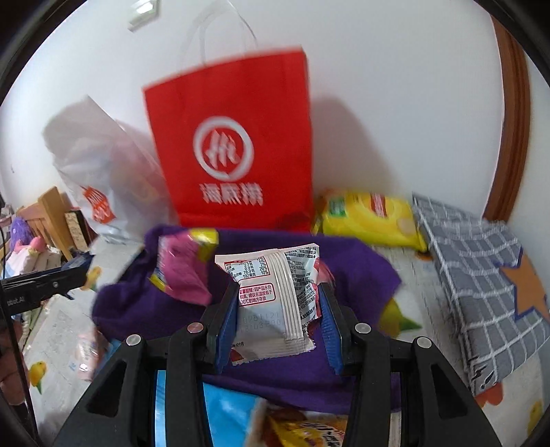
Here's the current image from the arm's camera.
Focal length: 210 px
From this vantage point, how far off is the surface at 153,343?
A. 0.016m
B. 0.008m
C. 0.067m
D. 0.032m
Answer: C. 0.067m
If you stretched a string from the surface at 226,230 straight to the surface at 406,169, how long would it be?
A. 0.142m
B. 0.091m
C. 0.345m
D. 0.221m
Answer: C. 0.345m
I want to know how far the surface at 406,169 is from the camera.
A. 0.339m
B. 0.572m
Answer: A. 0.339m
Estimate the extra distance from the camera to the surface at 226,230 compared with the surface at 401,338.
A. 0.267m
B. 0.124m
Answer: B. 0.124m
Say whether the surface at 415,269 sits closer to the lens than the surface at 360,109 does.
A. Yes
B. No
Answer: A. Yes
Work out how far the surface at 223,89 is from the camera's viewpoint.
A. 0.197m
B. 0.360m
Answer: A. 0.197m
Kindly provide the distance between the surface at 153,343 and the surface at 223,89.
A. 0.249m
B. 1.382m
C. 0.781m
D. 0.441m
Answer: A. 0.249m
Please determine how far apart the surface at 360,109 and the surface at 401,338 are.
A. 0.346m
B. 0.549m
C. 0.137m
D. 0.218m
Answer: A. 0.346m
